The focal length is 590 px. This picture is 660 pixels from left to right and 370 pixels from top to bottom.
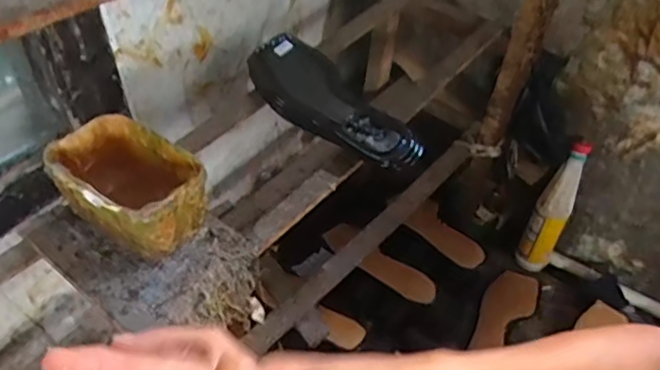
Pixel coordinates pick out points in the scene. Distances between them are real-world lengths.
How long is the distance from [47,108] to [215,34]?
24.5 cm

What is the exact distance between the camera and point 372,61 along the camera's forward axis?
1.059 meters

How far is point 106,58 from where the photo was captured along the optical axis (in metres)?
0.674

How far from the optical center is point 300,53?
2.437ft

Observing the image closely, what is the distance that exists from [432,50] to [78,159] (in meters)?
0.639

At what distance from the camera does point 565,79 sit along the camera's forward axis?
961mm

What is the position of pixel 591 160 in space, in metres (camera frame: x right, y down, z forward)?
(0.448, -0.041, 1.004)

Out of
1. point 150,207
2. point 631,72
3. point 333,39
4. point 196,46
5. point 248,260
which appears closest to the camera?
point 150,207

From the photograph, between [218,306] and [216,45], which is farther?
[216,45]

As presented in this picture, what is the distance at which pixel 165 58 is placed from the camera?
2.439ft

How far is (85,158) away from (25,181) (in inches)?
4.73

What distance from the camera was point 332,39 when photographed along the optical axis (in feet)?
3.405

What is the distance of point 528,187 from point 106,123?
0.740 m

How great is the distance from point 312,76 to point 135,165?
0.245 meters

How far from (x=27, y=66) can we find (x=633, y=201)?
0.937 m

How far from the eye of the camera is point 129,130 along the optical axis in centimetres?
58.1

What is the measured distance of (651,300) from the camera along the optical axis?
1.070 metres

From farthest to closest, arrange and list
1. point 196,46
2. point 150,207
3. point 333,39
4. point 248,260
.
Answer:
point 333,39 > point 196,46 > point 248,260 > point 150,207

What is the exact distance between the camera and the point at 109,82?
0.690m

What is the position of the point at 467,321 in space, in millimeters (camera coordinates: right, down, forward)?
(238, 236, 1012)

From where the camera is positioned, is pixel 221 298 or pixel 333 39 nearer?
pixel 221 298

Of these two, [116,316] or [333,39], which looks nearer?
[116,316]

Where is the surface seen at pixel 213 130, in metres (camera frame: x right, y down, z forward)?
(-0.139, -0.065, 0.696)
